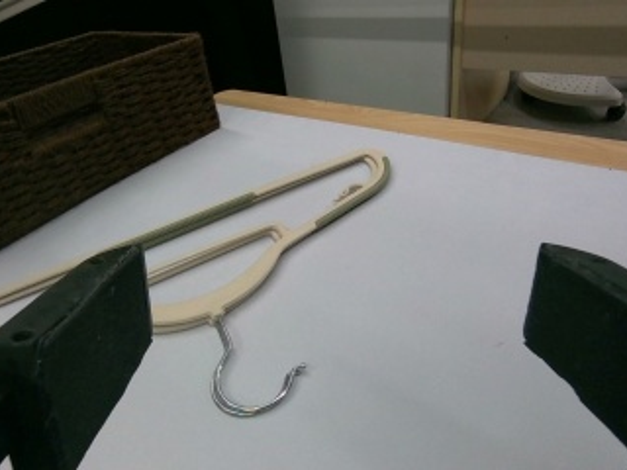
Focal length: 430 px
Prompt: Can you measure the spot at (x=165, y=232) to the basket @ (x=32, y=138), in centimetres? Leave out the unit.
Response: 17.8

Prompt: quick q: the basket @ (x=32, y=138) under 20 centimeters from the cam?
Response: No.

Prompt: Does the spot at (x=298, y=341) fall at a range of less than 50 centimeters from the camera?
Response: Yes.

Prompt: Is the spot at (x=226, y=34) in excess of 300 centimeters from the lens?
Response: No.

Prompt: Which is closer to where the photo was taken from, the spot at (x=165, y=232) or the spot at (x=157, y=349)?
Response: spot at (x=157, y=349)

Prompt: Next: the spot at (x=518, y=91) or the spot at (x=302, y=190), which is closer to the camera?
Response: spot at (x=302, y=190)

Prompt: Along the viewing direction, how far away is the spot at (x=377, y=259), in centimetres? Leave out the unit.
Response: 31.8

